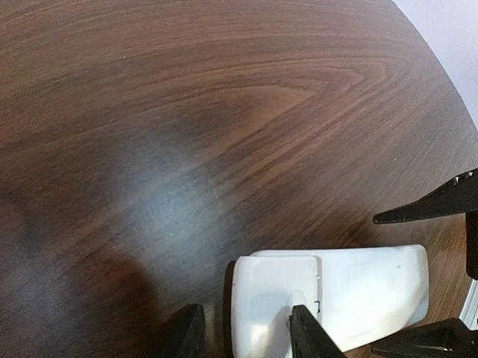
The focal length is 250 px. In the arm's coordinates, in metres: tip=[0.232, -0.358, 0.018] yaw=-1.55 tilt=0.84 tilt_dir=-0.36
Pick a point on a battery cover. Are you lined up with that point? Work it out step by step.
Battery cover: pixel (272, 299)
Spot straight below the gripper: (248, 316)
Gap right in the image ≈ 0.008 m
Gap up in the image ≈ 0.007 m
Image right, in the arm's axes = (cos(yaw), sin(yaw)) = (cos(-1.55), sin(-1.55)) = (0.021, -1.000)
Image up, in the arm's axes = (-sin(yaw), cos(yaw)) = (1.000, 0.021)
Move = gap right * image right + gap up * image up = 0.008 * (0.021, -1.000) + 0.007 * (1.000, 0.021) = (0.007, -0.008) m
Target = tip + move = (0.232, -0.358) + (0.007, -0.008) = (0.239, -0.366) m
Length of the move = sqrt(0.007^2 + (-0.008)^2) = 0.011 m
Lined up (within 0.02 m)? 0.011 < 0.02, so yes
